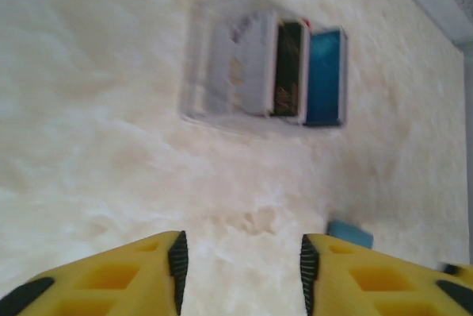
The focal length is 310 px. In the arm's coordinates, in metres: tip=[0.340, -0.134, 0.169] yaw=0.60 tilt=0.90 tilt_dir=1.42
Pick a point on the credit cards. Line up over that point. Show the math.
Credit cards: pixel (288, 68)
Going straight down, the gripper lands at: (95, 210)
Gap right in the image: about 0.127 m
Gap up in the image: about 0.114 m
Image right, in the arm's axes = (cos(yaw), sin(yaw)) = (cos(0.60), sin(0.60)) = (0.825, 0.565)
Image up, in the arm's axes = (-sin(yaw), cos(yaw)) = (-0.565, 0.825)
Move = gap right * image right + gap up * image up = 0.127 * (0.825, 0.565) + 0.114 * (-0.565, 0.825) = (0.040, 0.166) m
Target = tip + move = (0.340, -0.134) + (0.040, 0.166) = (0.380, 0.032) m
Length of the move = sqrt(0.040^2 + 0.166^2) = 0.171 m
Lined up to begin with (within 0.02 m)? 0.171 >= 0.02, so no
